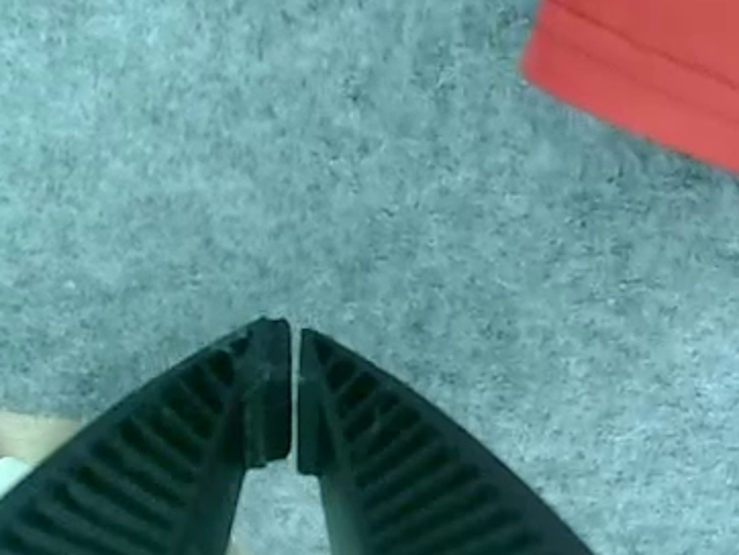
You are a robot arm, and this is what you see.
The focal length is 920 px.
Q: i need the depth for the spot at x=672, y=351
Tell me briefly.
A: 9.8 inches or so.
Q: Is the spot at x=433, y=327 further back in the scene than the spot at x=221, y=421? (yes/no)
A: Yes.
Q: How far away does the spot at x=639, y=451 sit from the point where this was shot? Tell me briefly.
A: It's about 10.4 inches away.
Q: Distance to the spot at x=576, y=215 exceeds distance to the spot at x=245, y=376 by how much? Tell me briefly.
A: 4.3 inches more distance.
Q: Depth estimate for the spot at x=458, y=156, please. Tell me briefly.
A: The depth is 8.7 inches.
